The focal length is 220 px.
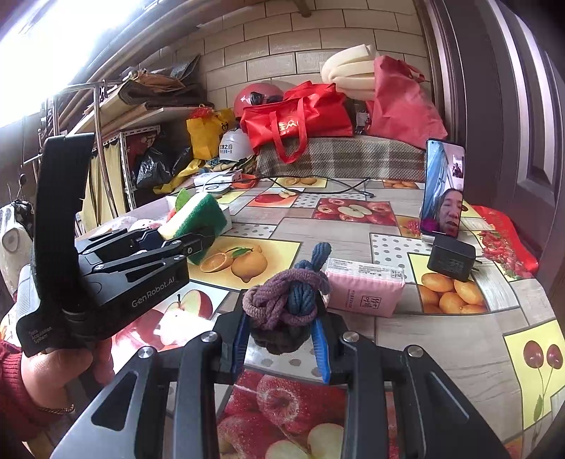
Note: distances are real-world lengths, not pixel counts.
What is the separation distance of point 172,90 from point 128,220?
0.89 meters

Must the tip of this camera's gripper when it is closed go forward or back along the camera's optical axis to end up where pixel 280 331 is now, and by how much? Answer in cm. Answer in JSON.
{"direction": "back", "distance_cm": 3.2}

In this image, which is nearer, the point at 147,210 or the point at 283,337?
the point at 283,337

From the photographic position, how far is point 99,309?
0.07m

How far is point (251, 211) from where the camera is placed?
45.5 cm

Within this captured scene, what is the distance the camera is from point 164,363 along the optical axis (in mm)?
63

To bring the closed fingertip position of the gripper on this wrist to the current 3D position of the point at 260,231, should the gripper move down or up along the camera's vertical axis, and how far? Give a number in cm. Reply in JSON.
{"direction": "up", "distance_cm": 5.1}

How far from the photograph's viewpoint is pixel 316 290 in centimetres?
10.2

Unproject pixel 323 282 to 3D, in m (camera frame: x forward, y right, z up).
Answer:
(0.104, 0.022, -0.021)

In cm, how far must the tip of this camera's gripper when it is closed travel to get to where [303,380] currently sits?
7.6

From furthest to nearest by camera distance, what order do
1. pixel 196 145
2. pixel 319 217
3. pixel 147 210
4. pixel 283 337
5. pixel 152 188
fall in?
pixel 152 188, pixel 196 145, pixel 147 210, pixel 319 217, pixel 283 337

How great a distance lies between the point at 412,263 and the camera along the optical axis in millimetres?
256

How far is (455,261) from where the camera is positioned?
0.21 m

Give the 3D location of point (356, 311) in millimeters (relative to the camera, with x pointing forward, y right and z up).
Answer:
(193, 74, -69)

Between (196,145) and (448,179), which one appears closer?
(448,179)

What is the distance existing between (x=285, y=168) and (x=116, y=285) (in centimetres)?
75.6

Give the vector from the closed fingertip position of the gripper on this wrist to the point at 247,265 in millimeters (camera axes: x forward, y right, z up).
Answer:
(156, -44, 2)

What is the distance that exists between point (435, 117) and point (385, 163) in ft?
0.82

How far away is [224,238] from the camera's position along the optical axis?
1.181ft

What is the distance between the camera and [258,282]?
0.25 meters

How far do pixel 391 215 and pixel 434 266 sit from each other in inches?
6.88

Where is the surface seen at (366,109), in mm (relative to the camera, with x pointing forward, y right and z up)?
(717, 347, 525)

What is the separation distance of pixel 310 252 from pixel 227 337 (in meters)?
0.23

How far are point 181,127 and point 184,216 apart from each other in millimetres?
1278

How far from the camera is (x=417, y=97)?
489 mm

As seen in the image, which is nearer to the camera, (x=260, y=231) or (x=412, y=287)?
(x=412, y=287)

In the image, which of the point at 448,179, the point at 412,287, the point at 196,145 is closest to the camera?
the point at 412,287
